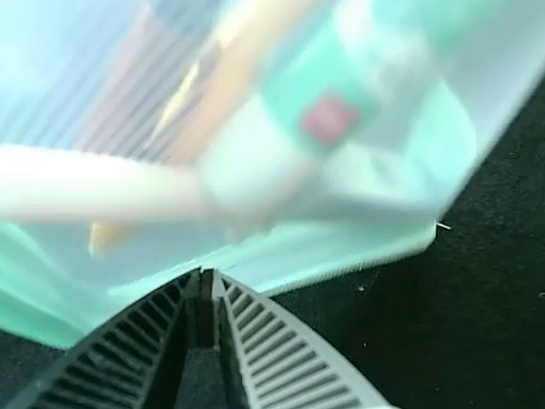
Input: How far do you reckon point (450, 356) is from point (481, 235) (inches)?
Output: 1.9
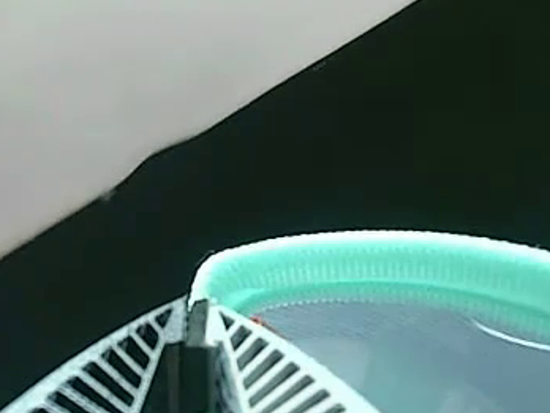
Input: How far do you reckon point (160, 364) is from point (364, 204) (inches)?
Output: 9.5
